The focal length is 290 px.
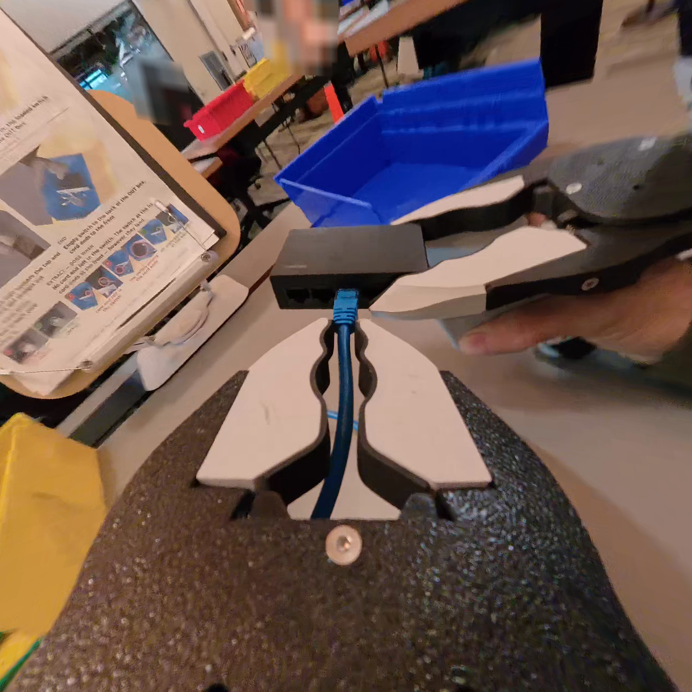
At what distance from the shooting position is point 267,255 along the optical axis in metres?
0.55

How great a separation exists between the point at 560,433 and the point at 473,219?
14.6 centimetres

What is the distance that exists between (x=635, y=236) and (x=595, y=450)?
0.13 m

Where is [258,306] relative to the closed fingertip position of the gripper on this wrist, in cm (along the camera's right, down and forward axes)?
(-13.7, -5.1, 31.4)

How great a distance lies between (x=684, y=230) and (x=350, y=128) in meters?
0.49

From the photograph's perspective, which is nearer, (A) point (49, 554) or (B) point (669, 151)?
(B) point (669, 151)

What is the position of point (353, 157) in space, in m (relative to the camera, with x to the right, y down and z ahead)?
(0.013, -0.319, 0.491)

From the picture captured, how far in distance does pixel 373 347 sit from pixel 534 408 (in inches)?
6.32

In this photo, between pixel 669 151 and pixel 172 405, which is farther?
pixel 172 405

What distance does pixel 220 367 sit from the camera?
406 millimetres

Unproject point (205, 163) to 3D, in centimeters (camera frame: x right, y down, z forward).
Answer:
(-72.2, -93.4, 148.9)

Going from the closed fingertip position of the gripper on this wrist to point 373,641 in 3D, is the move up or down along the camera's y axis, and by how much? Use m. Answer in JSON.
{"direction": "down", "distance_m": 0.051}

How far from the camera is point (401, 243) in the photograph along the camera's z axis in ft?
0.53

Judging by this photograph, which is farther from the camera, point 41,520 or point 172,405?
point 172,405

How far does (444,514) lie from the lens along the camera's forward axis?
6.0 cm

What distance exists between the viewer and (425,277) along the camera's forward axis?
0.454 feet

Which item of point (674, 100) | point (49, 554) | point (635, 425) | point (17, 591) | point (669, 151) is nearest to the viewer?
point (669, 151)

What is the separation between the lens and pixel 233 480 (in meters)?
0.06

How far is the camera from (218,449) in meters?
0.07

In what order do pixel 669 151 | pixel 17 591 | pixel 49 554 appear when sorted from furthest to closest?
pixel 49 554, pixel 17 591, pixel 669 151

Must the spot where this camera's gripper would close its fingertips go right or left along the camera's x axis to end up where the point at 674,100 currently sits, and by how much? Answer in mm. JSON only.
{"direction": "right", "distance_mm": 345}

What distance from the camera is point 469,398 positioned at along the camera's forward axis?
0.08 m

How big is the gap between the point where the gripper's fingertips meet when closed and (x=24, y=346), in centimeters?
41.8

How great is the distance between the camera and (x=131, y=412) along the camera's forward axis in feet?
1.48

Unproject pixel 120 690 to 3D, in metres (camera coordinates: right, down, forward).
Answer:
(-0.028, 0.043, 0.036)

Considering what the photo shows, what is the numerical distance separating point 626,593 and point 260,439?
0.20 meters

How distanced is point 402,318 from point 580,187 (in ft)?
0.33
